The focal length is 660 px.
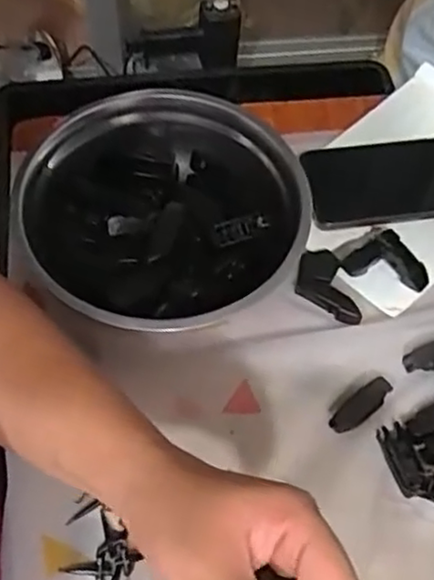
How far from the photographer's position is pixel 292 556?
0.25 m

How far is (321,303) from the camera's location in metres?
0.49

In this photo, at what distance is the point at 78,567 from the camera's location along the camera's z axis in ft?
1.29

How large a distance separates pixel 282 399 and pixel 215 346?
0.199ft

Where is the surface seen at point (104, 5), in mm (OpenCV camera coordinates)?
(-206, -517, 1250)

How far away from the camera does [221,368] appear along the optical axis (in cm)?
45.7

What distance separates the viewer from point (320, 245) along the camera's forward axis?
1.699ft

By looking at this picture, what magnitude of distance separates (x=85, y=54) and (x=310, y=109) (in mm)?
887

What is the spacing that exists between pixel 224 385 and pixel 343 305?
0.355ft

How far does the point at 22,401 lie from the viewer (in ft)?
1.04

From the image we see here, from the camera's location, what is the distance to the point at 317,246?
1.700 ft

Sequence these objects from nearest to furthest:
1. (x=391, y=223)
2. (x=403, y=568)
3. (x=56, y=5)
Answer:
1. (x=403, y=568)
2. (x=391, y=223)
3. (x=56, y=5)

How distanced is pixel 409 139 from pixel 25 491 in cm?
41.0

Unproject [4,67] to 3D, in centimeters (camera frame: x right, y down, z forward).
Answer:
(-41.6, -43.2, 133.1)

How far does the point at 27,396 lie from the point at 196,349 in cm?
17.2

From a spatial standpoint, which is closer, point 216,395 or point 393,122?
point 216,395

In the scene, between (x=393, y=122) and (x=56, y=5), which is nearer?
(x=393, y=122)

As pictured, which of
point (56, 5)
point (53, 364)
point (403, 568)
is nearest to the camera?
point (53, 364)

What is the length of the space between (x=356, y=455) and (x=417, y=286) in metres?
0.14

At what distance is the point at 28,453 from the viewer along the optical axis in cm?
32.8

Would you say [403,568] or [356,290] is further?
[356,290]

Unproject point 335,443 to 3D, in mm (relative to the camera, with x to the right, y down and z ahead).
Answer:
(82, 106, 449)

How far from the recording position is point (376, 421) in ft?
1.45
